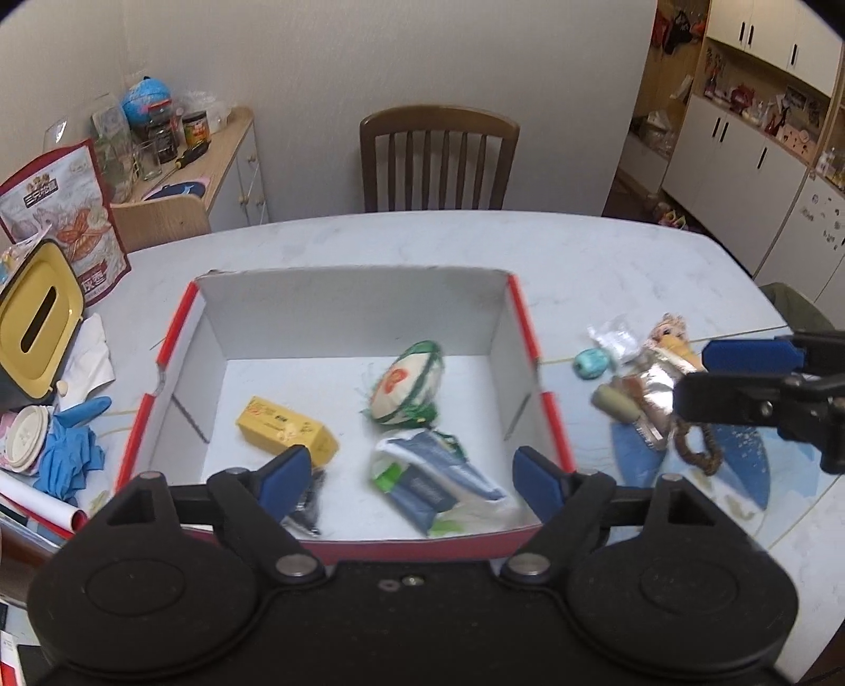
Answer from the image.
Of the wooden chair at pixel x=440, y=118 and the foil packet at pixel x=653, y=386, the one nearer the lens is the foil packet.
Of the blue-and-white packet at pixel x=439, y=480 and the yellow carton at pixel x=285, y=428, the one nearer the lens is the blue-and-white packet.
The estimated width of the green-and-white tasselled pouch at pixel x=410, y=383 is 4.5 cm.
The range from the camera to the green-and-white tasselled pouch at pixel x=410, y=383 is 28.6 cm.
